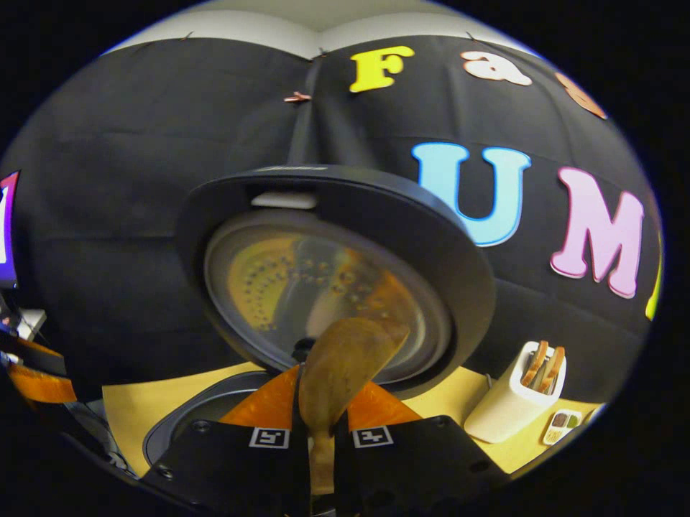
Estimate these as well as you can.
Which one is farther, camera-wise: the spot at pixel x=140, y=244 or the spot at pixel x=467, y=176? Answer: the spot at pixel x=140, y=244
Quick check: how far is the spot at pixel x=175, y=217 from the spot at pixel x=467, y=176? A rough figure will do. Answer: 41in
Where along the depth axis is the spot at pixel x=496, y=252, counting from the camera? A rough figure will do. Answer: 19in
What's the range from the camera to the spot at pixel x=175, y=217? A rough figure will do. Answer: 30in
